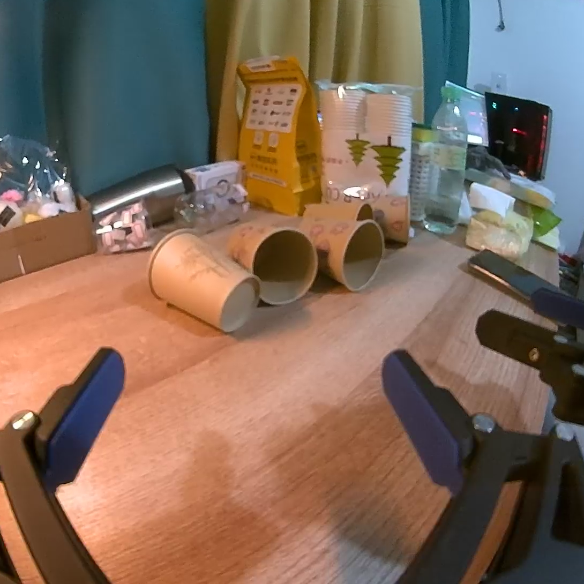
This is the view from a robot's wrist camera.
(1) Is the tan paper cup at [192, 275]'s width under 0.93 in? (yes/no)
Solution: No
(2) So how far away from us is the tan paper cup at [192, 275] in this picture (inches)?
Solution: Roughly 10.4 in from the viewpoint.
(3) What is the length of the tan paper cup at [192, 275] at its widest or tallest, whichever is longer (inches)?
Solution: Estimated 4.0 in.
